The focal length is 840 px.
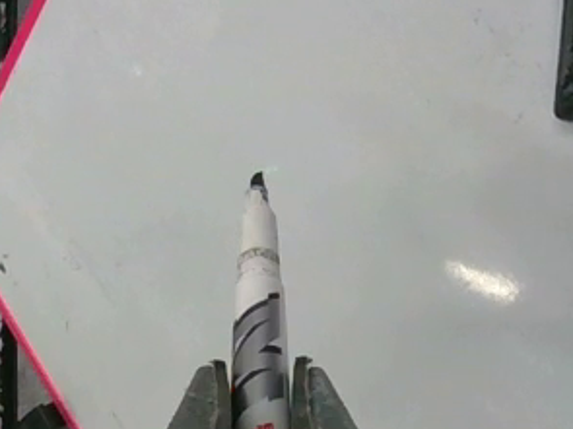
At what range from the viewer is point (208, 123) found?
1.003 ft

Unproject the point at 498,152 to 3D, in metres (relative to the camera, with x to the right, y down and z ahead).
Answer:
(0.060, -0.017, 0.242)

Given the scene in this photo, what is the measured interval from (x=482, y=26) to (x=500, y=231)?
5.8 cm

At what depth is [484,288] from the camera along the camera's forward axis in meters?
0.251

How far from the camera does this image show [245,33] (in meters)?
0.289

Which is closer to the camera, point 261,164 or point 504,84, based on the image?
point 504,84

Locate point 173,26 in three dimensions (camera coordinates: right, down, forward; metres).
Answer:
(-0.040, -0.067, 0.308)

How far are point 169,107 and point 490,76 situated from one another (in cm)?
12.5

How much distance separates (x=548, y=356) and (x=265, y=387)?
140mm

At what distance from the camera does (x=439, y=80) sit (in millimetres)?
250

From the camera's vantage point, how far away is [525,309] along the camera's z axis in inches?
9.60

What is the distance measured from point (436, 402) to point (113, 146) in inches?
6.39

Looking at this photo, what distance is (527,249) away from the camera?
0.241 metres

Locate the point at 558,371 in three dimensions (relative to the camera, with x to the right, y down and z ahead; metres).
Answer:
(0.079, 0.046, 0.240)

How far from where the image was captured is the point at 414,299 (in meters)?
0.265

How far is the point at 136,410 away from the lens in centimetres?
35.0

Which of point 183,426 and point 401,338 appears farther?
point 401,338

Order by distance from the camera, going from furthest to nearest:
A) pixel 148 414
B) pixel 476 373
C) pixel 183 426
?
1. pixel 148 414
2. pixel 476 373
3. pixel 183 426

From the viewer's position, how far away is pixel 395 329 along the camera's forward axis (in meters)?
0.271

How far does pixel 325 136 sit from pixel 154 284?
102 millimetres

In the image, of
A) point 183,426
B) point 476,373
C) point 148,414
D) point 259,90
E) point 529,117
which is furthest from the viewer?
point 148,414

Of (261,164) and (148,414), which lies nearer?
(261,164)

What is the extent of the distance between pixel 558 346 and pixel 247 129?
0.127 meters
